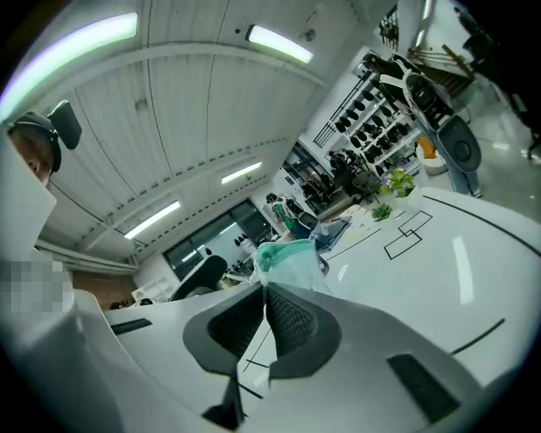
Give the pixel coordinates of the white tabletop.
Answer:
(474,279)

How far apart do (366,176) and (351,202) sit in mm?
737

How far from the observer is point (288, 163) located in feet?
19.393

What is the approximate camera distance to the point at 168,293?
2.529 metres

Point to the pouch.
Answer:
(288, 253)

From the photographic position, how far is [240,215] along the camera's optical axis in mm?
4354

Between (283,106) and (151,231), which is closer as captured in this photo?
(283,106)

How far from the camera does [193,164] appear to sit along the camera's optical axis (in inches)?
80.31

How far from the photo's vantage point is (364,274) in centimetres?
26.5

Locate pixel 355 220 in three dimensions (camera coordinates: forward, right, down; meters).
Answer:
(0.848, 0.661, 0.001)

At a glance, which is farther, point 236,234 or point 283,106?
point 236,234

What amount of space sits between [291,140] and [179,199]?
3386mm

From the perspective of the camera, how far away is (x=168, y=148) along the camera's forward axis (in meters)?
1.427

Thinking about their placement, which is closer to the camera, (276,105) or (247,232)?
(276,105)

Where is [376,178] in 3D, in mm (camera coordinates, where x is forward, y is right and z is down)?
(2276, 2447, -926)

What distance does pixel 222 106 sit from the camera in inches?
57.44

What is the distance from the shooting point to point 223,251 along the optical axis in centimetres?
375.7

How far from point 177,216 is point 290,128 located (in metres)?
3.897

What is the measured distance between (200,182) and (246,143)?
1342 mm
